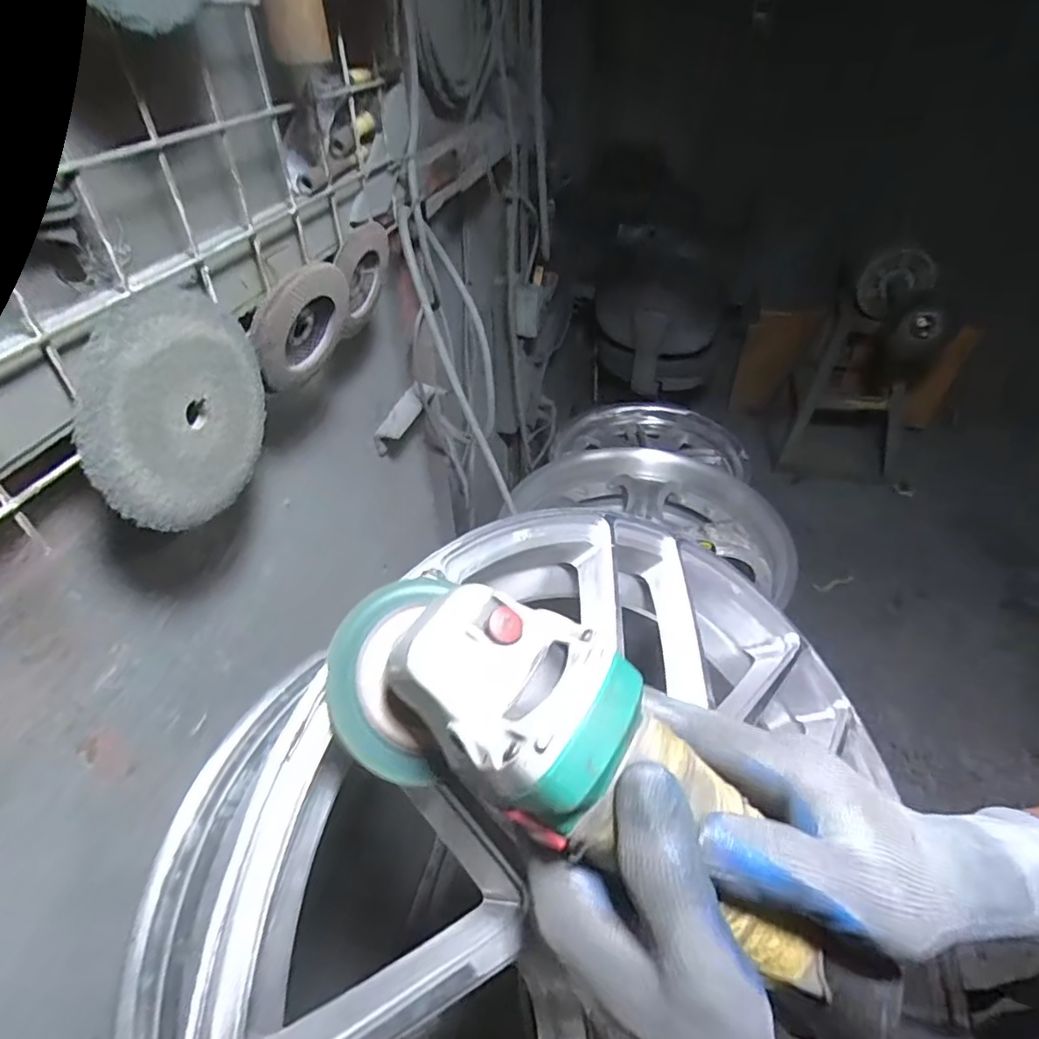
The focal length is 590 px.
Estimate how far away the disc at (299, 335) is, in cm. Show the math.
Opposite edges: (343, 272), (263, 379)
Actual size ≈ 9.3 cm
Size in pixels = √((343 − 263)² + (379 − 272)²) = 134 px
Depth = focal length × actual size ÷ size in pixels = 590 × 9.3 ÷ 134 = 40.9 cm
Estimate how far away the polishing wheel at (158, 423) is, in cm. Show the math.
Opposite edges: (168, 285), (168, 532)
Actual size ≈ 13.8 cm
Size in pixels = 532 − 285 = 247 px
Depth = focal length × actual size ÷ size in pixels = 590 × 13.8 ÷ 247 = 33.0 cm
